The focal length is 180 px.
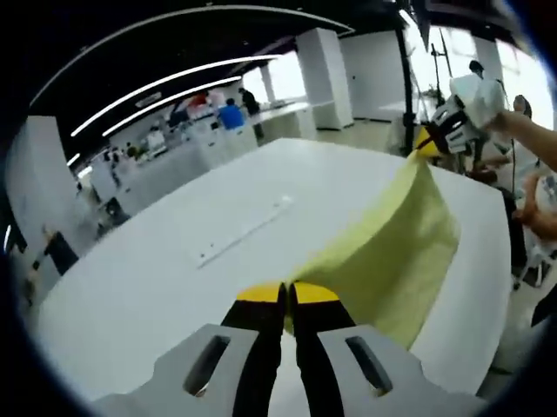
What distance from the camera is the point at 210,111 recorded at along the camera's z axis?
17.262 ft

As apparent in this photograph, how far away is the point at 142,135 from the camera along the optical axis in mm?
4312

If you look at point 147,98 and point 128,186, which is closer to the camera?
point 128,186

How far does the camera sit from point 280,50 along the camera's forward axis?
13.557 feet

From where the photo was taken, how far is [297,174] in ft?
2.06

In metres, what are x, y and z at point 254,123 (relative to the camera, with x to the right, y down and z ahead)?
(-0.432, -1.090, 2.320)

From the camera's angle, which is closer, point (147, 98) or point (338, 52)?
point (338, 52)

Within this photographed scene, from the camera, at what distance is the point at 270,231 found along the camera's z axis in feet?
1.35

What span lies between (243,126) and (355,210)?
88.78 inches

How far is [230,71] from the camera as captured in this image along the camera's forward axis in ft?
16.36

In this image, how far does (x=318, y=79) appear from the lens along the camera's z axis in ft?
11.42

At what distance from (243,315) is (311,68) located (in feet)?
15.26

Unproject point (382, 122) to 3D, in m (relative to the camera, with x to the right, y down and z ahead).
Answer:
(2.437, -2.061, 3.912)

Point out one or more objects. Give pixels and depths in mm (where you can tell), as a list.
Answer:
- garment (395, 256)
- white table (218, 226): 472 mm

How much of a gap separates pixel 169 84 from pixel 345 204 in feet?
20.82

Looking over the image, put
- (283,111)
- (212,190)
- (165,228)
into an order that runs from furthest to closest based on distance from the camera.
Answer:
1. (283,111)
2. (212,190)
3. (165,228)

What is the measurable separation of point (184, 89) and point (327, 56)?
15.279ft

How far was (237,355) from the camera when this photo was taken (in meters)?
0.04
